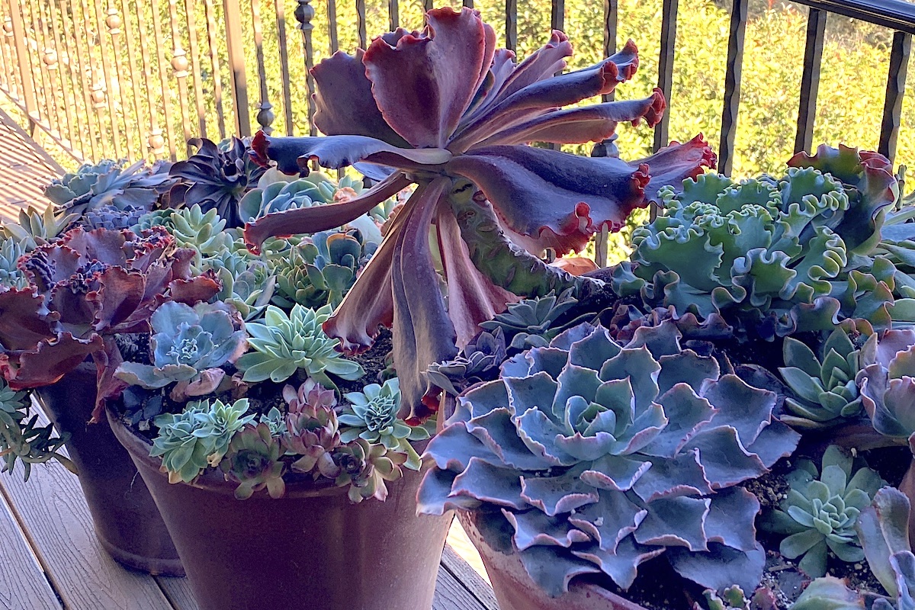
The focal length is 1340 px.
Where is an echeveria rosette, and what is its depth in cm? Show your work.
Pixel: (479, 143)
Edge pixels: (252, 246), (637, 63)
Apparent size = √((637 - 252)² + (246 - 63)²) = 426 px
Real size ≈ 37.9 cm
Depth = focal length · real size / apparent size = 1340 · 37.9 / 426 = 119.2 cm
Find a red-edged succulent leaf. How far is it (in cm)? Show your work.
Pixel: (418, 302)
Edge pixels: (416, 417), (422, 187)
Apparent size = √((422 - 416)² + (417 - 187)²) = 230 px
Real size ≈ 20.5 cm
Depth = focal length · real size / apparent size = 1340 · 20.5 / 230 = 119.4 cm
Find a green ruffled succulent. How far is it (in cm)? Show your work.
Pixel: (612, 460)
Edge pixels: (425, 452), (791, 452)
Apparent size = 791 - 425 = 366 px
Real size ≈ 26.3 cm
Depth = focal length · real size / apparent size = 1340 · 26.3 / 366 = 96.3 cm
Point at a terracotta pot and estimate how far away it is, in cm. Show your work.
Pixel: (110, 479)
Edge pixels: (60, 380), (157, 573)
Apparent size = √((157 - 60)² + (573 - 380)²) = 216 px
Real size ≈ 26.9 cm
Depth = focal length · real size / apparent size = 1340 · 26.9 / 216 = 166.9 cm
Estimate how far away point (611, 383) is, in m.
0.97
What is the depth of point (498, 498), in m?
0.94
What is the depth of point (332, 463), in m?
1.33
